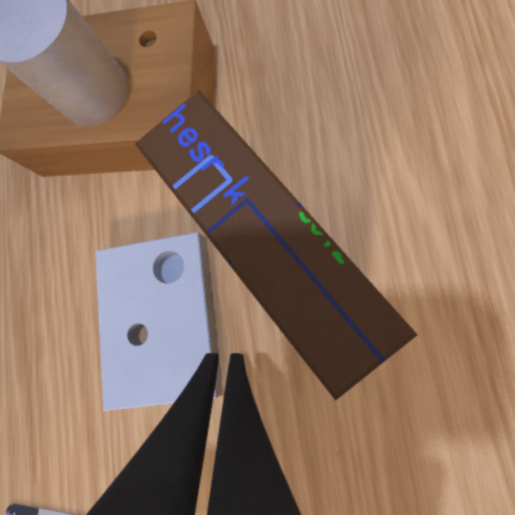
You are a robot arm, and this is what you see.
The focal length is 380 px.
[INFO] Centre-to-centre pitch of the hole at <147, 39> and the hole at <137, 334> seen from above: 11.3 cm
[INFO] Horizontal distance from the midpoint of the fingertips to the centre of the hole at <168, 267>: 4.3 cm
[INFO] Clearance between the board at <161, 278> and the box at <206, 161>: 1.3 cm
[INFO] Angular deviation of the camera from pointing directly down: 14°
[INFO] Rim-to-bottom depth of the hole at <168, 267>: 0.8 cm
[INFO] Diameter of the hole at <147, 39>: 0.7 cm
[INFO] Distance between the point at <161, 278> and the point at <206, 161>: 9.6 cm
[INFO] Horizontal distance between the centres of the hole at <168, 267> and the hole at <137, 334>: 2.8 cm
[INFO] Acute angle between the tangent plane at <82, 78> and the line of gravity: 0°
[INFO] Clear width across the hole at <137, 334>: 0.9 cm
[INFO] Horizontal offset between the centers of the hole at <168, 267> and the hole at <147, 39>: 8.7 cm
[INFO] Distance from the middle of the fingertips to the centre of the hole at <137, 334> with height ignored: 4.0 cm
